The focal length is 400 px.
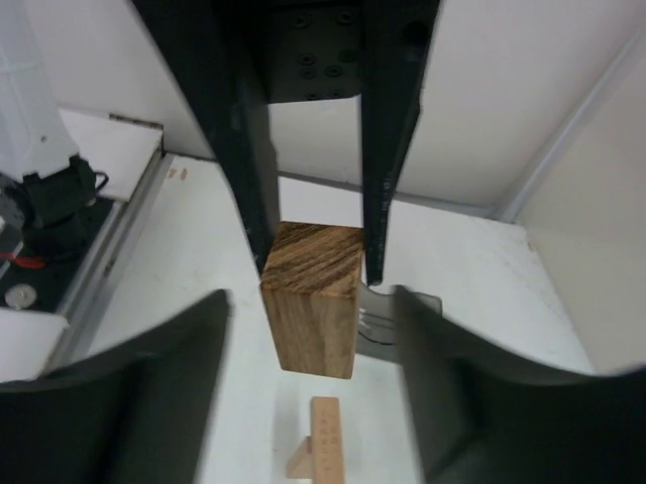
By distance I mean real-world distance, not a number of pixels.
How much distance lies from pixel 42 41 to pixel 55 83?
6.9 centimetres

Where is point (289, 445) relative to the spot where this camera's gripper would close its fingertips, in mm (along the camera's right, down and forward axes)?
(-33, 194, 271)

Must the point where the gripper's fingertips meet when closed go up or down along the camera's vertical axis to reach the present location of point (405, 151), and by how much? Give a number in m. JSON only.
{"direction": "up", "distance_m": 0.048}

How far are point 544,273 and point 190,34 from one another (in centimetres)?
76.8

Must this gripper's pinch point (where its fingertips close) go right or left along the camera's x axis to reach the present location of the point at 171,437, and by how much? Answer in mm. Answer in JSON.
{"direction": "left", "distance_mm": 31}

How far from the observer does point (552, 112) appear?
738 mm

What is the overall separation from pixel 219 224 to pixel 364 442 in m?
0.365

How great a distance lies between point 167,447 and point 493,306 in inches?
24.77

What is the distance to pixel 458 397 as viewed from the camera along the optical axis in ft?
0.250

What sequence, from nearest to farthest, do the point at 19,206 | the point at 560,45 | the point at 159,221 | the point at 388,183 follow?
the point at 388,183 → the point at 19,206 → the point at 159,221 → the point at 560,45

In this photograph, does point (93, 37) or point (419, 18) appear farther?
point (93, 37)

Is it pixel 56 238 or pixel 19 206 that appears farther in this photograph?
pixel 56 238

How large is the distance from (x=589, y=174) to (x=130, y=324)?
2.400ft

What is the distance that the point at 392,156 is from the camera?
0.392 ft

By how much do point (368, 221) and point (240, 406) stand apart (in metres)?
0.372

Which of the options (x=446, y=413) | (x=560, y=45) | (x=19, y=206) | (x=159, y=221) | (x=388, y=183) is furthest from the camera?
(x=560, y=45)

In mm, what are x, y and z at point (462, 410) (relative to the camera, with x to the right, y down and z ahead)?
(26, 31, 74)

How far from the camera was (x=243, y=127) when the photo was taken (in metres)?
0.117

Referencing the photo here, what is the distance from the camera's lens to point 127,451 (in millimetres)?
73

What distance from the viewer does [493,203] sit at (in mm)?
914

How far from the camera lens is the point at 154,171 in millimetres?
675

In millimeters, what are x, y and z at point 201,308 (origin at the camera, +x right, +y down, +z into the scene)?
(-37, 19, 119)

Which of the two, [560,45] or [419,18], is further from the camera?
[560,45]

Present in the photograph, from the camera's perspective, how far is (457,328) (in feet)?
0.328

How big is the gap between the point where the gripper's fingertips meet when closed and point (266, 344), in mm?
366

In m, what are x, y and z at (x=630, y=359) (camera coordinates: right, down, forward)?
(0.421, 0.158, 0.543)

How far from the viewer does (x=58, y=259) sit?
0.484m
